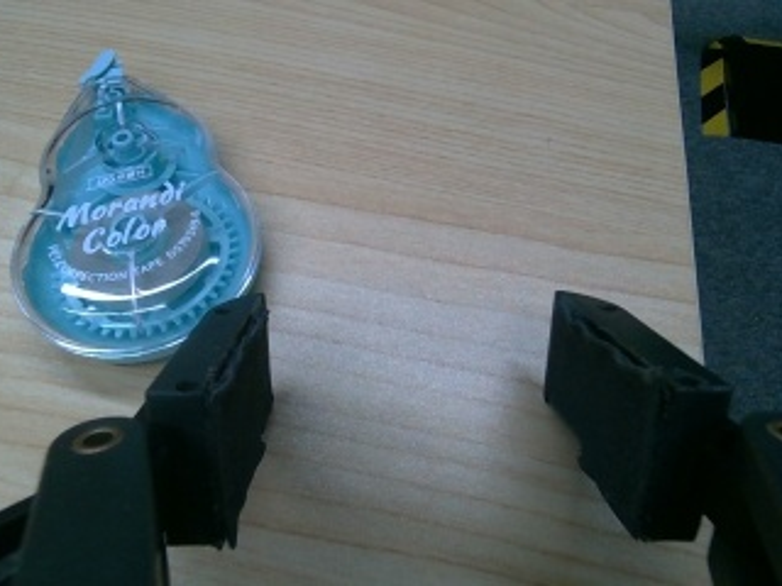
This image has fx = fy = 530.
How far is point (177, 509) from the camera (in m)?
0.07
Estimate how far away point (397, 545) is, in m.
0.10
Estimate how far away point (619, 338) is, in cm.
7.5
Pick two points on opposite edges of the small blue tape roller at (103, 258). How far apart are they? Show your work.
Actual size ~ 6.0 cm
Opposite edges: (42, 334), (206, 133)
Size in pixels = sqrt((206 - 42)**2 + (334 - 133)**2) = 259 px
